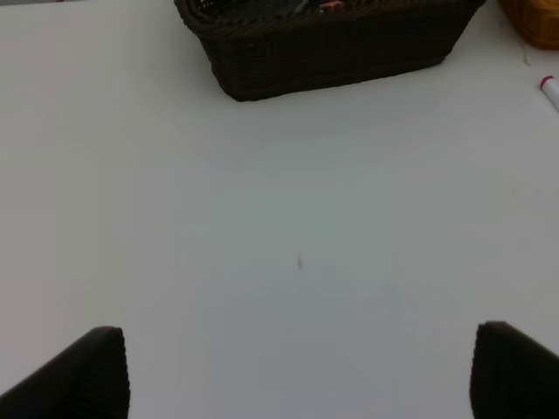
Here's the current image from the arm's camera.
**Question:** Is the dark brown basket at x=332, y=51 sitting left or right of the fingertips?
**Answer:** right

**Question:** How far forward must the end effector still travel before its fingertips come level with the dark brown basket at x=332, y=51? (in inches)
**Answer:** 15.6 inches

